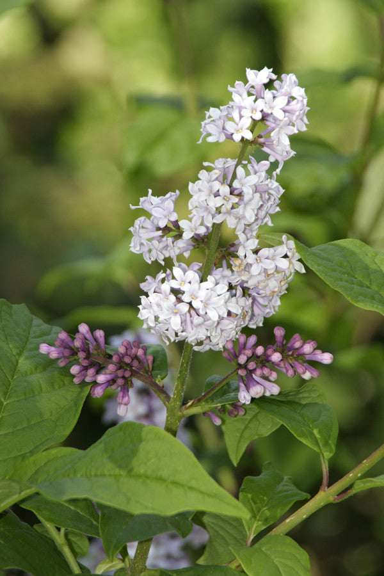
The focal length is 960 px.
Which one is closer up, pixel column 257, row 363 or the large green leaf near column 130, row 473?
the large green leaf near column 130, row 473
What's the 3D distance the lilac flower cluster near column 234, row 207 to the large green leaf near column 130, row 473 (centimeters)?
11.0cm
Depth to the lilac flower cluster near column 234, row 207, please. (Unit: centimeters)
37.2cm
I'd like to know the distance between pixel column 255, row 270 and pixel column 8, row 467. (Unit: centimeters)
12.5cm
